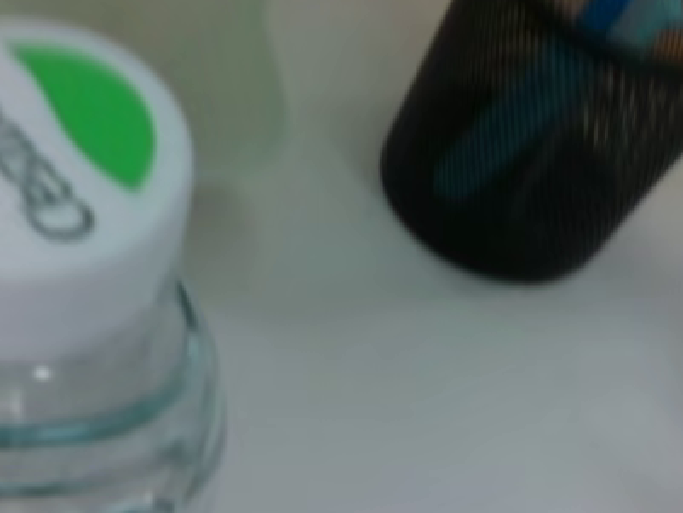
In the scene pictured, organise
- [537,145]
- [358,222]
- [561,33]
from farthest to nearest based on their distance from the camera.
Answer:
[358,222] → [537,145] → [561,33]

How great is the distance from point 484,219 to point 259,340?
3.02 inches

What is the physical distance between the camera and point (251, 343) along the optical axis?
0.965ft

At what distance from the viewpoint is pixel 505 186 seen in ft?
0.986

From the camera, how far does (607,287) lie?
338 mm

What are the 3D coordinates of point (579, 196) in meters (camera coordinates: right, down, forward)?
(0.068, -0.017, 0.300)

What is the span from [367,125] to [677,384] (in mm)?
128

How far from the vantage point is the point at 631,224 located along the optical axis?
35.6cm

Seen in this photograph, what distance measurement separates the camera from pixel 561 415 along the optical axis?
307 mm

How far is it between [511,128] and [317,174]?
74 millimetres

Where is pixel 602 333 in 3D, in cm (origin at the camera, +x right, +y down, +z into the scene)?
(8.0, 2.4, 32.8)

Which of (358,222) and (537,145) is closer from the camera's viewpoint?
(537,145)

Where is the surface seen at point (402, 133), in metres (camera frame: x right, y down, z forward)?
(0.019, -0.038, 0.321)

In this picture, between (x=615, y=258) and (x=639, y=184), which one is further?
(x=615, y=258)

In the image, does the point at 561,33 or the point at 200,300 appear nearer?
the point at 561,33

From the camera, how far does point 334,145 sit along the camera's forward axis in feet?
1.125

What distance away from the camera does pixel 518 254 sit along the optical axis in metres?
0.320

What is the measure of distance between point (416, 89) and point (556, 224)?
58 millimetres

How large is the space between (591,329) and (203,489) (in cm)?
13.4

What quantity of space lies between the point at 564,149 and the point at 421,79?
1.99 inches

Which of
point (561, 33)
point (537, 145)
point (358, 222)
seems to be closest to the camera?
point (561, 33)

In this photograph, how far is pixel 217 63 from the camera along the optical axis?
346 mm

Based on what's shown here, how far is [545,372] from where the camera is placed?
0.314 m
